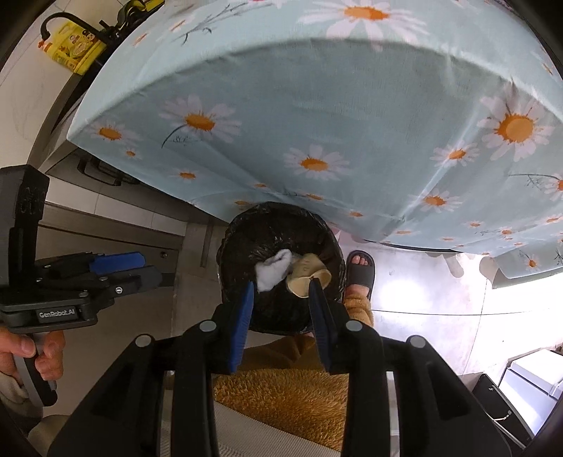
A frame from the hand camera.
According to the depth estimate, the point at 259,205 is 39.9 cm from the camera.
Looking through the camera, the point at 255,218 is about 42.3 cm away.
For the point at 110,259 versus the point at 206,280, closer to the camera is the point at 110,259.
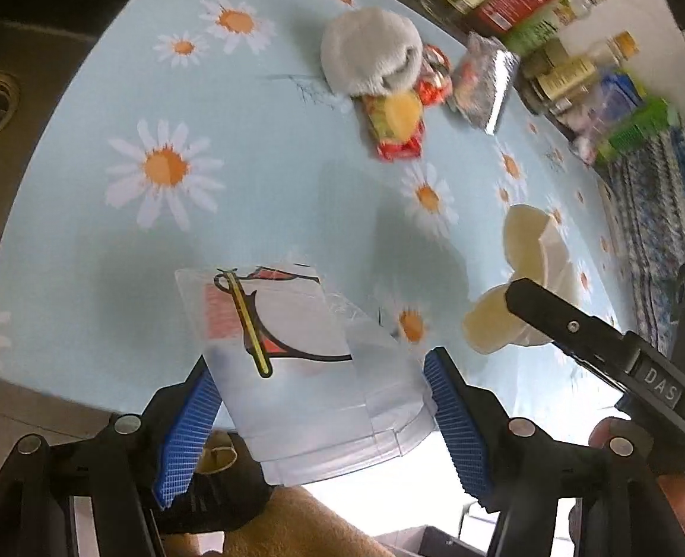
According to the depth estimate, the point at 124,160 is 15.7 cm from the camera.
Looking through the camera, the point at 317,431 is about 9.1 cm away.
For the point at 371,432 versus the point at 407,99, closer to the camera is the point at 371,432.
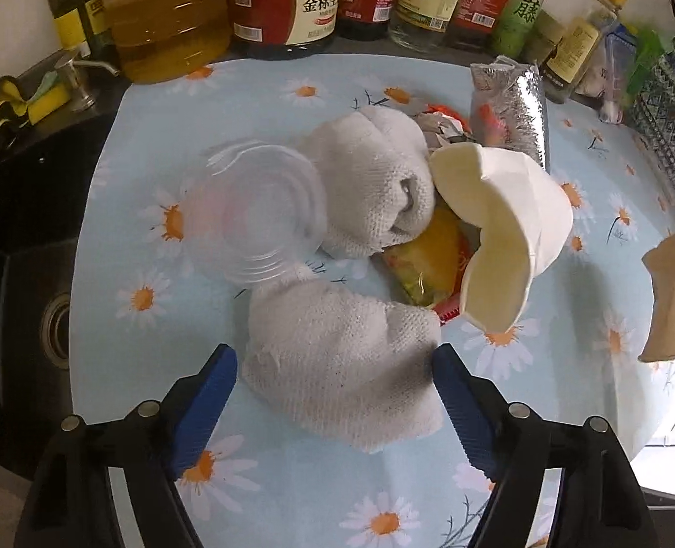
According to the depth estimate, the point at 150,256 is 15.1 cm from the camera.
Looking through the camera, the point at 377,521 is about 11.9 cm away.
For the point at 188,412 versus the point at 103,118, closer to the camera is the point at 188,412.
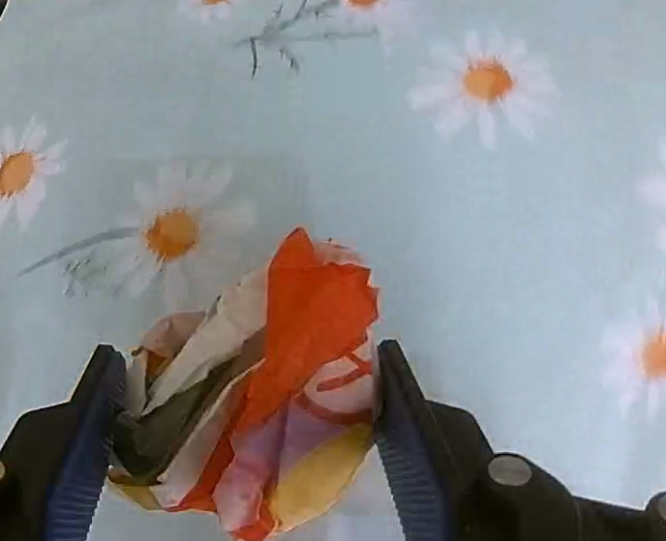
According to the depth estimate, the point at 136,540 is 18.4 cm from the camera.
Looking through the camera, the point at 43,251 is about 23.8 cm away.
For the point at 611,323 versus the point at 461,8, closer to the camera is the point at 611,323.
